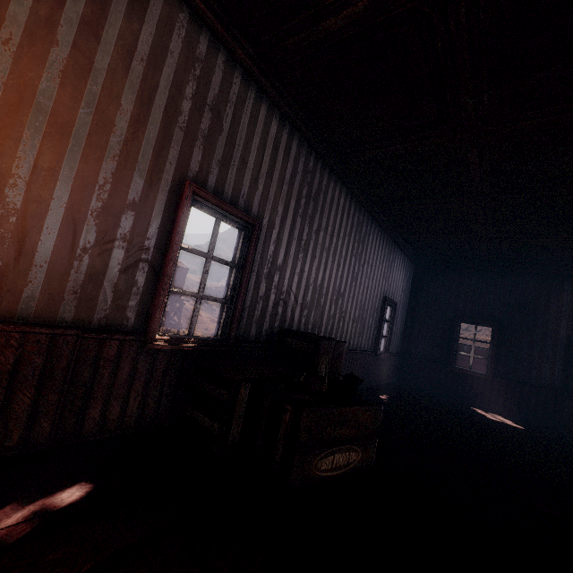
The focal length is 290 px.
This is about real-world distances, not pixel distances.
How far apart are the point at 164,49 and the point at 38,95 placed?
1114 millimetres

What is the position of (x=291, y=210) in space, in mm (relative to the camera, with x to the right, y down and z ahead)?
(69, -1057, 4004)

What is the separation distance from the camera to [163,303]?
8.41ft

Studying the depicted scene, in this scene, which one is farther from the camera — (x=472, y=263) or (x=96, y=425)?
(x=472, y=263)

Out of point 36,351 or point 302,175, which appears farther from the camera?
point 302,175

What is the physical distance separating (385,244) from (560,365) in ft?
16.9

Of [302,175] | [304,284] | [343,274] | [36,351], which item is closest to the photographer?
[36,351]

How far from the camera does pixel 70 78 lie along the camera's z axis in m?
1.94

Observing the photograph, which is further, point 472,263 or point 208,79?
point 472,263

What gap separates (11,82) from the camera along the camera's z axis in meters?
1.73

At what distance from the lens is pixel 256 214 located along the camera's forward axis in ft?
11.4

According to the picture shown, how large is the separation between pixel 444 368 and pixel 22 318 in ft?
30.5

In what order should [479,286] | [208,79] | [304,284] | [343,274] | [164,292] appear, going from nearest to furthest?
[164,292], [208,79], [304,284], [343,274], [479,286]

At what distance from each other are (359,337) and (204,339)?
14.0 ft

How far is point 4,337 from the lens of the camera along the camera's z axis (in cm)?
179

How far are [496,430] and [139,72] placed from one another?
734 cm

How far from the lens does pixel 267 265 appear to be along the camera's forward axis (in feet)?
12.2

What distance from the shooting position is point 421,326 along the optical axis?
8.97m

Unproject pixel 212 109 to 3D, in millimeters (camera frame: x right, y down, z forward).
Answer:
(-733, -1754, 2842)

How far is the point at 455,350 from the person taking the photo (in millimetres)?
8281

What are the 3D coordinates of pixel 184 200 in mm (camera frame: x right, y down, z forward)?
(-927, -780, 2613)

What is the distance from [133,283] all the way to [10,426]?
1.20 m

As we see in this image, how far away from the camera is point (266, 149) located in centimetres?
349
